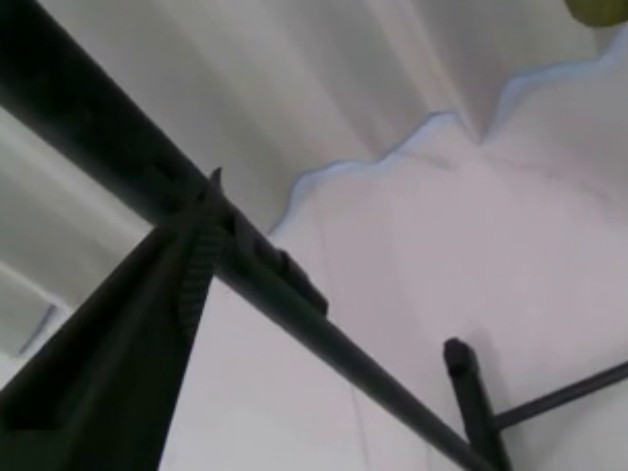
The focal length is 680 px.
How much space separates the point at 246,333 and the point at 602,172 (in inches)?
23.72

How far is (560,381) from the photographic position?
2.597ft

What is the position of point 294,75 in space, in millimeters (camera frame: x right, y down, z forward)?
(-25, -241, 1026)

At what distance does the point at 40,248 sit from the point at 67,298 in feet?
0.332

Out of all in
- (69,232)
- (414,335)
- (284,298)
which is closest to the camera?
(284,298)

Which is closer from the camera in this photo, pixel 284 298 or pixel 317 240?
pixel 284 298

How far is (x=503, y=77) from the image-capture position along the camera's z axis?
1078 mm

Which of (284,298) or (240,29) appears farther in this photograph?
(240,29)

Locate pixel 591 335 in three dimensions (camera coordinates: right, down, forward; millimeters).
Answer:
(353, 128, 802)

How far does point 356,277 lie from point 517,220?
0.866ft

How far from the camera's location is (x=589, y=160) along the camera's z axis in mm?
945

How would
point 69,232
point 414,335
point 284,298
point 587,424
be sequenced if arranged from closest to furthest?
1. point 284,298
2. point 587,424
3. point 414,335
4. point 69,232

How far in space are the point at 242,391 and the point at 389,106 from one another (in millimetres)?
507

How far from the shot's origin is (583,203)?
0.908 metres

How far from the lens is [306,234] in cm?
114.4

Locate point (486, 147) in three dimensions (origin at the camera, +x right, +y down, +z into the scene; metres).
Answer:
(0.282, -0.142, 1.056)

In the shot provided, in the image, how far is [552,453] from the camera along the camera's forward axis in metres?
0.754

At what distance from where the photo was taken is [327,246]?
1.106m

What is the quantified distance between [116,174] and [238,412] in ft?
2.451

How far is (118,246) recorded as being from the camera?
4.135ft

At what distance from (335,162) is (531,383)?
538 millimetres

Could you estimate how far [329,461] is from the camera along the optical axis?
35.44 inches

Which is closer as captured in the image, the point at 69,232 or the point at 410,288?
the point at 410,288
